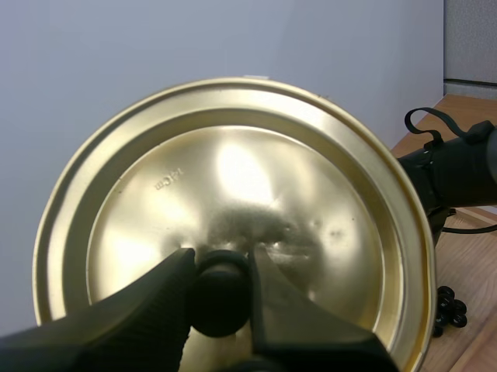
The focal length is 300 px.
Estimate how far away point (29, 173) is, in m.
0.294
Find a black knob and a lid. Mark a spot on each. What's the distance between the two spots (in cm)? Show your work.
Black knob: pixel (460, 321), depth ≈ 37.0 cm
Lid: pixel (228, 163), depth ≈ 13.4 cm
Difference in the image plane ≈ 32.1 cm
Depth difference = 37.0 - 13.4 = 23.6 cm
Straight-line distance = √(difference in the image plane² + depth difference²) = √(32.1² + 23.6²) = 39.8 cm
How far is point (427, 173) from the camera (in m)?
0.261
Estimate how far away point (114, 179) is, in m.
0.138
